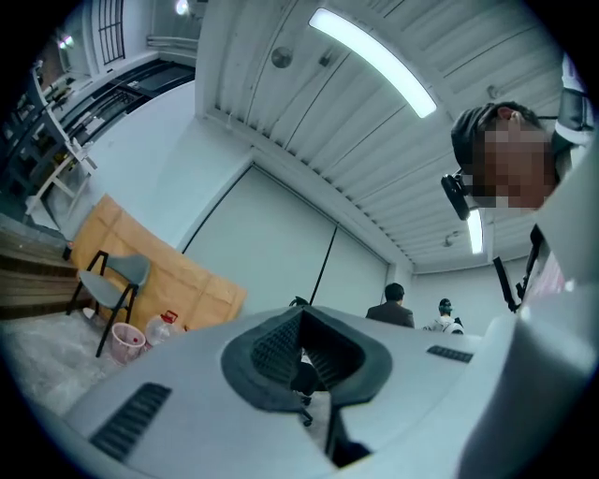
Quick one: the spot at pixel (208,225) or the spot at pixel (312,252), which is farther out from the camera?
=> The spot at pixel (312,252).
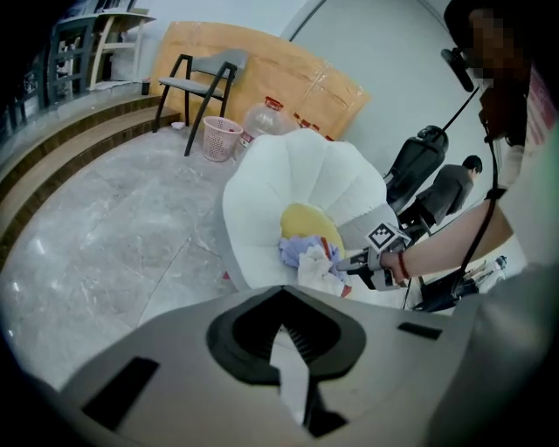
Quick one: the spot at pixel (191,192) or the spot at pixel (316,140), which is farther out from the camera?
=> The spot at pixel (191,192).
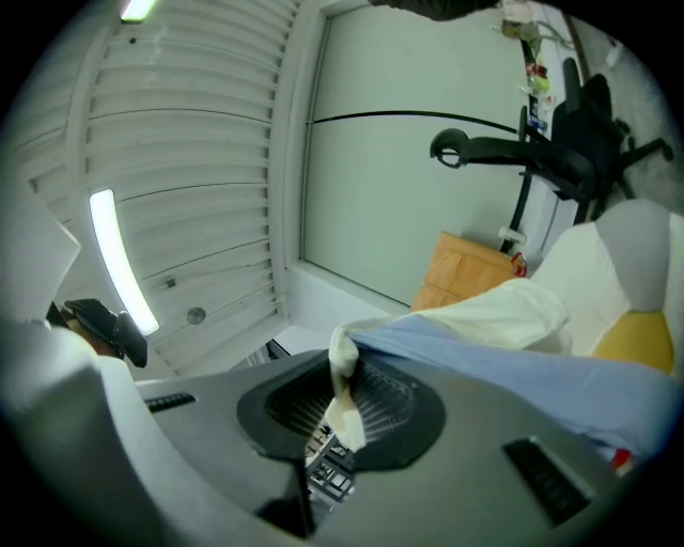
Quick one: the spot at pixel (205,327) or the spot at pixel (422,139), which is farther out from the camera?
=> The spot at pixel (205,327).
